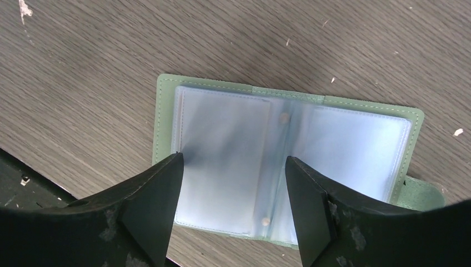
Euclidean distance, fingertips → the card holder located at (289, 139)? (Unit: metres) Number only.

0.038

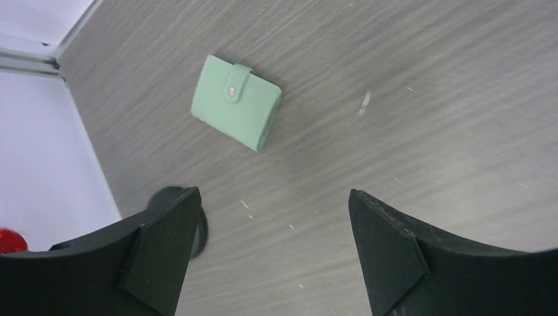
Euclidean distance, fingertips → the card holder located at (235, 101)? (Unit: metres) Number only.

0.198

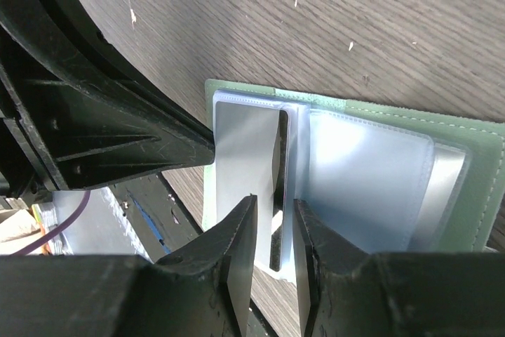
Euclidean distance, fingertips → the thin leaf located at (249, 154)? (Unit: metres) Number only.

0.031

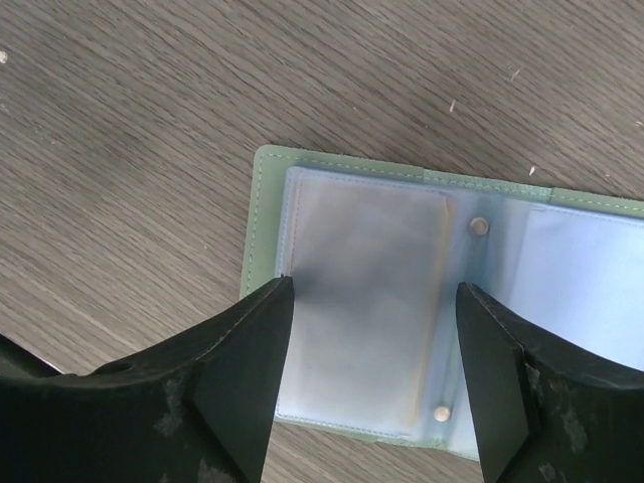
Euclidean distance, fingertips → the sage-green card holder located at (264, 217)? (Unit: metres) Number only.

0.047

